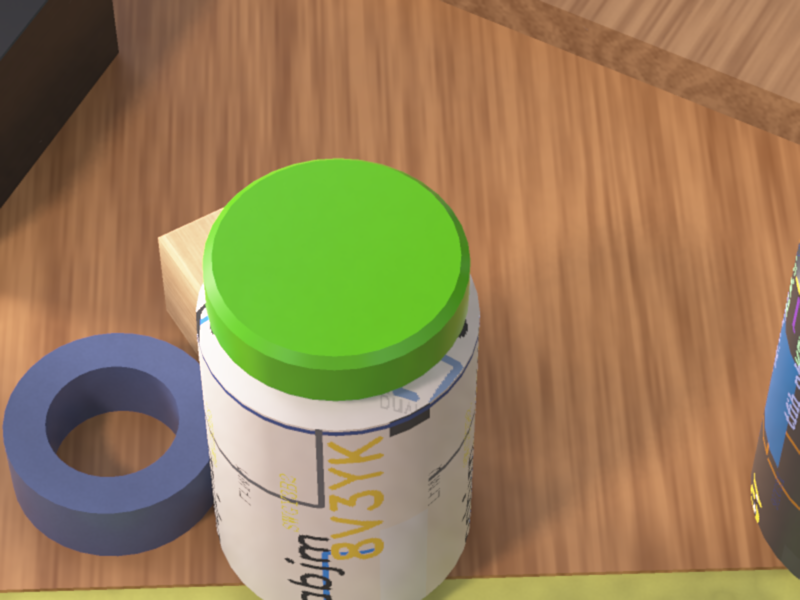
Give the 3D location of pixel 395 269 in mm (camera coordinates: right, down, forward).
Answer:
(-1, -6, 526)

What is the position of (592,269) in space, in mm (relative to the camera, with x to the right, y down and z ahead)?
(50, -8, 659)

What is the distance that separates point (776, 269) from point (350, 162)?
0.160 metres

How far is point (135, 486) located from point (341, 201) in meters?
0.101

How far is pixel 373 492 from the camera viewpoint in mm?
546

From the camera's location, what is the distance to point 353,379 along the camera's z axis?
51.6cm

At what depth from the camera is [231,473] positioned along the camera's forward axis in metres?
0.559

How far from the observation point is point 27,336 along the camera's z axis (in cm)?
64.6

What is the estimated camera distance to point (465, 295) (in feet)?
1.726

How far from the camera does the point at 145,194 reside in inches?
26.53

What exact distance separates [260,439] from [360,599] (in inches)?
2.46

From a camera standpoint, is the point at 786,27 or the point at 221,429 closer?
the point at 221,429

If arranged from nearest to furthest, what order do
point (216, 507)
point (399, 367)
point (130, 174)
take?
point (399, 367), point (216, 507), point (130, 174)

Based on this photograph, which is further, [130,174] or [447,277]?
[130,174]

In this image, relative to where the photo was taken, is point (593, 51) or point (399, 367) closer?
point (399, 367)

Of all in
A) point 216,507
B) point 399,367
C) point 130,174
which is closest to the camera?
point 399,367

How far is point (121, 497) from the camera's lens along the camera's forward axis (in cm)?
59.4

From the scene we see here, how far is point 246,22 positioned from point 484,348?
0.425 feet

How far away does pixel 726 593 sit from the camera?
0.602 metres

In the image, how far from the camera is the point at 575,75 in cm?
70.0

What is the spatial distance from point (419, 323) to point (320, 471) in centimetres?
4.3

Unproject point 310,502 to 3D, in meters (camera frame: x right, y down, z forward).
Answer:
(-0.019, 0.044, 0.549)

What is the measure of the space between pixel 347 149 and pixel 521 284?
0.064m
